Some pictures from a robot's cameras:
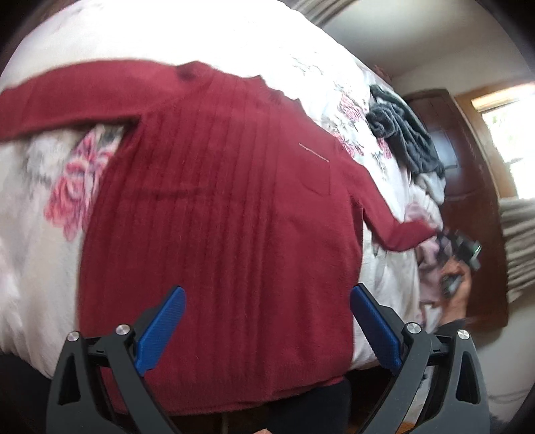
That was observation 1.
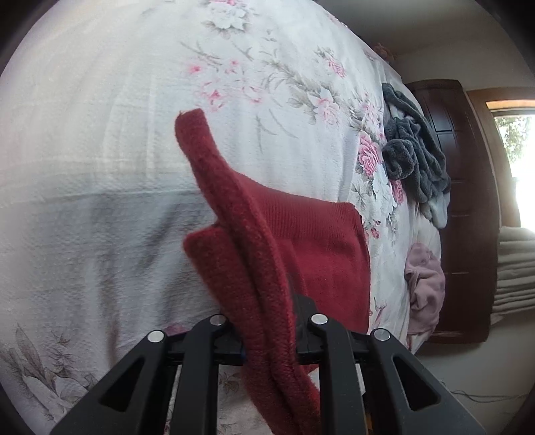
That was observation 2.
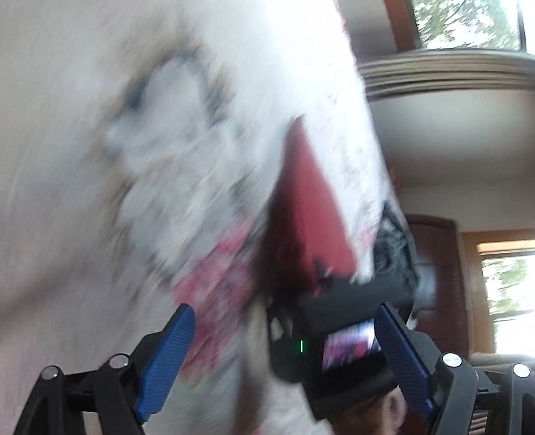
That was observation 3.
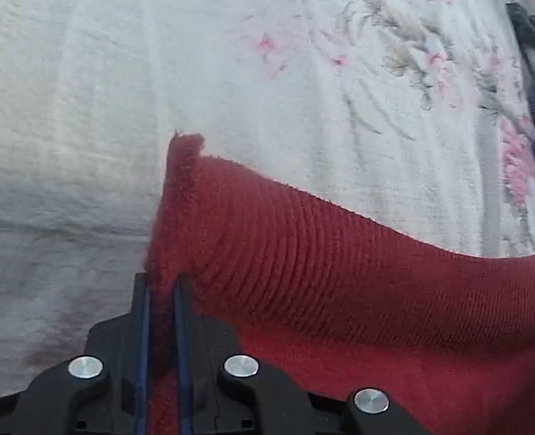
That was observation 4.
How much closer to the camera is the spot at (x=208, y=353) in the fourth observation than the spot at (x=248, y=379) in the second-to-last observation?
11.8 centimetres
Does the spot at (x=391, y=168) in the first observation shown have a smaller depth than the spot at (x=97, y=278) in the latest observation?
no
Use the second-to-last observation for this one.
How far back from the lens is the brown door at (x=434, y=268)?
153.4 centimetres
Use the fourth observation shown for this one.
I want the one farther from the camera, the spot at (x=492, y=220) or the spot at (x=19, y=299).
the spot at (x=492, y=220)
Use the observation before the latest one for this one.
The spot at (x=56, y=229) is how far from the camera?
8.8 centimetres
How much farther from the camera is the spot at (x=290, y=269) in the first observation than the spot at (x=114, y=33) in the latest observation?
8.8 centimetres
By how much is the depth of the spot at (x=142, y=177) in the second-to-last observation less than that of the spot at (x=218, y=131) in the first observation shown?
14.3 centimetres
